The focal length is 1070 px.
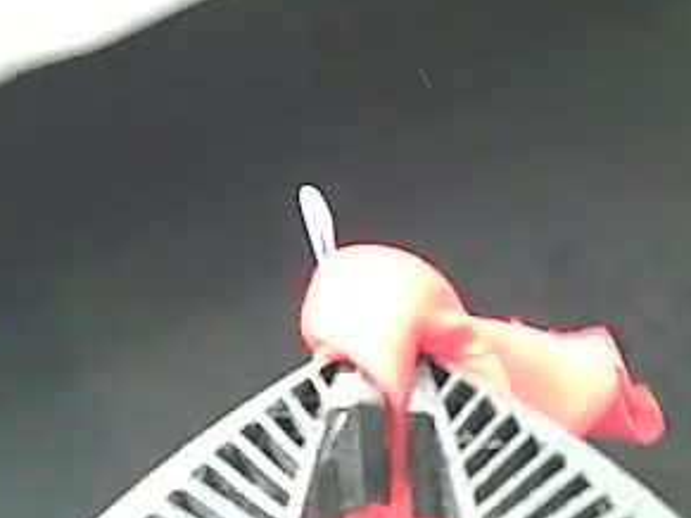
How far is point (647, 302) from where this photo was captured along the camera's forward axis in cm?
46.0

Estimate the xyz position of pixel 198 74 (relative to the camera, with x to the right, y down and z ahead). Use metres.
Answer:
(-0.067, -0.086, 0.512)

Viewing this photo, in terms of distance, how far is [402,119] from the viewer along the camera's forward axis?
49.0 cm

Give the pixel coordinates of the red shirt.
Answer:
(388, 307)

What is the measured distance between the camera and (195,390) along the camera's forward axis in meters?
0.468

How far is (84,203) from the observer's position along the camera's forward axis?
0.513 meters

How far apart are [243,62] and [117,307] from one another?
0.408 ft

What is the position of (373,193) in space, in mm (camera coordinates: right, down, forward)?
(13, -30, 487)

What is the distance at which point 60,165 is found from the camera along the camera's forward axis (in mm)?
522

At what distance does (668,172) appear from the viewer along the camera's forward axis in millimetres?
463

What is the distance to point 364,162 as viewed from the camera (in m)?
0.490

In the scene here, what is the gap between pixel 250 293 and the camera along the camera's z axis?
47.8 cm

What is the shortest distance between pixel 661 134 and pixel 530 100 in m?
0.061

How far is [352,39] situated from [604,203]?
14.0 cm

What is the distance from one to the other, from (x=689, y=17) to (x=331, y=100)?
170 millimetres
